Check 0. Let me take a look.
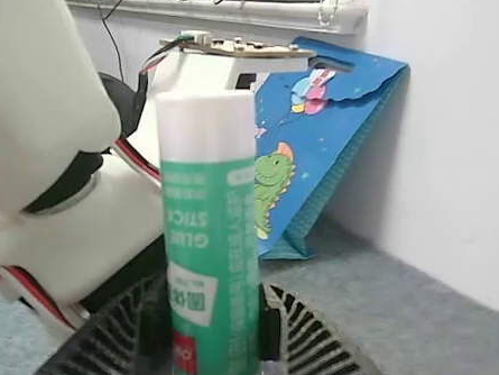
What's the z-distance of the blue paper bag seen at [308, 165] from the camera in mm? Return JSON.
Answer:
{"value_mm": 534}
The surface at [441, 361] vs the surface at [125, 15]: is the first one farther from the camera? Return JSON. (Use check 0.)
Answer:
{"value": false}
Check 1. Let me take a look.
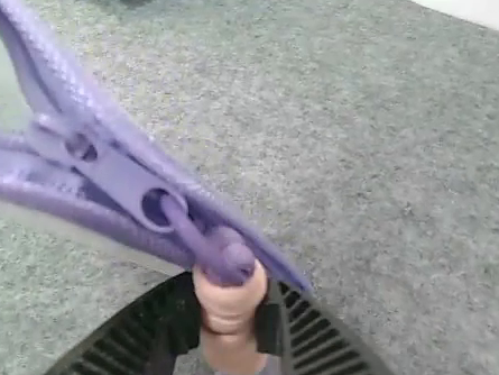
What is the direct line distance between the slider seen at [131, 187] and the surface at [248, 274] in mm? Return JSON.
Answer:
{"value_mm": 33}
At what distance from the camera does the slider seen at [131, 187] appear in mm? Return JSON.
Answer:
{"value_mm": 104}
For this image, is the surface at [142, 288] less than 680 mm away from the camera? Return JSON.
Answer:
{"value": true}
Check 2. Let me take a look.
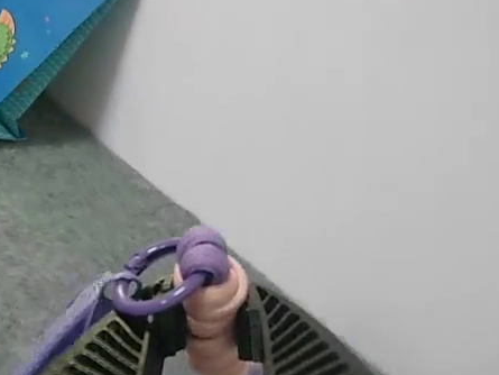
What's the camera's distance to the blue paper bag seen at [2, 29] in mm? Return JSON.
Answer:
{"value_mm": 534}
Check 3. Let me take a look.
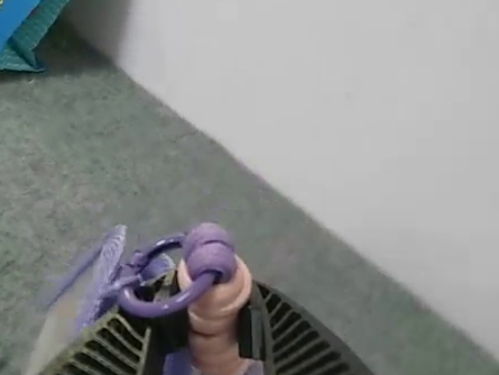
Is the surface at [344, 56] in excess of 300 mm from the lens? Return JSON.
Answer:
{"value": true}
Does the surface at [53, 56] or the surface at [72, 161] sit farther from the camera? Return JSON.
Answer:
{"value": "surface at [53, 56]"}
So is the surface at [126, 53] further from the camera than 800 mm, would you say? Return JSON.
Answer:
{"value": false}
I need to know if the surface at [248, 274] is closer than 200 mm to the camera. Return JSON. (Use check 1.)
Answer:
{"value": true}
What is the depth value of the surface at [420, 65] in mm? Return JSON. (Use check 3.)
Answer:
{"value_mm": 411}
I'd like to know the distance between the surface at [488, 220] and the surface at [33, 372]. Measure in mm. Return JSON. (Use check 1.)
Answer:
{"value_mm": 257}
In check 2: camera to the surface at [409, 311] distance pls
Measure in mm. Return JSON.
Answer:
{"value_mm": 464}
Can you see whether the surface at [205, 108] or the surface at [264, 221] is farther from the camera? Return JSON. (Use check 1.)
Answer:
{"value": "surface at [205, 108]"}
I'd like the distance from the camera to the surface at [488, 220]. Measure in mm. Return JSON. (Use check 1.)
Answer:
{"value_mm": 291}
